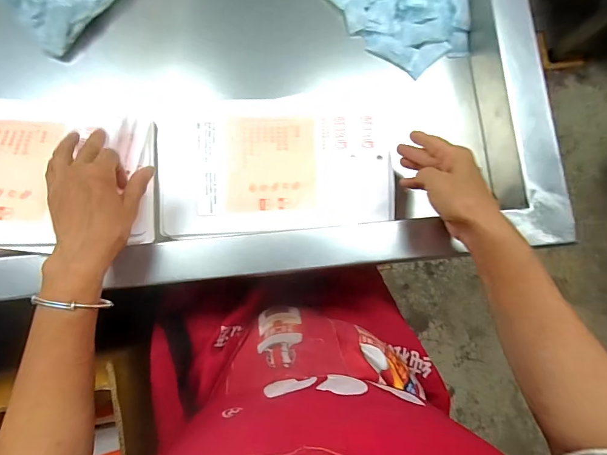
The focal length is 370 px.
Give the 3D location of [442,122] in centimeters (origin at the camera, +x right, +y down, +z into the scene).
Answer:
(19.4, -14.8, 53.5)

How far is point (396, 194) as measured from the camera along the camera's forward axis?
1.531 ft

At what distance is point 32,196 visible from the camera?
1.233 feet

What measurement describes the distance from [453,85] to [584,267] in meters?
0.919

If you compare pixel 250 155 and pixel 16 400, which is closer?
pixel 16 400

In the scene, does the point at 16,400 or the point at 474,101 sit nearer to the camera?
the point at 16,400

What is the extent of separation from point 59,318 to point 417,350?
41.8cm

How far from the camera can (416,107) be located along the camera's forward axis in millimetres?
554

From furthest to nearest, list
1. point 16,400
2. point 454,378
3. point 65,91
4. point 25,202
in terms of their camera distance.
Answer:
point 454,378
point 65,91
point 25,202
point 16,400

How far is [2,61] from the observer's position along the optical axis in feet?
1.501

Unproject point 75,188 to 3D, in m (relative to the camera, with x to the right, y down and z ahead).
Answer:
(-0.203, -0.035, 0.314)

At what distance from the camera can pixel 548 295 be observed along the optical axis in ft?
1.064

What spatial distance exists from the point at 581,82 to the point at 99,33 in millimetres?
1339

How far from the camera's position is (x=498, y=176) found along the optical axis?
47.7 cm

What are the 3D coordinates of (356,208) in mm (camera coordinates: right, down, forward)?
(64, -23, 468)

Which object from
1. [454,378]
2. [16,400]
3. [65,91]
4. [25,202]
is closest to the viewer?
[16,400]

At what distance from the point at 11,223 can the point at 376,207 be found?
41.0 centimetres

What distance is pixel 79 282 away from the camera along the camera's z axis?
0.300 m

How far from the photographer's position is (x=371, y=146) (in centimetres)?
46.3

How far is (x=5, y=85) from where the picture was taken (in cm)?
46.2

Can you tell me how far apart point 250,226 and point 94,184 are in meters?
0.187

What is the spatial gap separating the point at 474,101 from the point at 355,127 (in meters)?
0.173

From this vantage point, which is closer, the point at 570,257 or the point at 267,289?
the point at 267,289
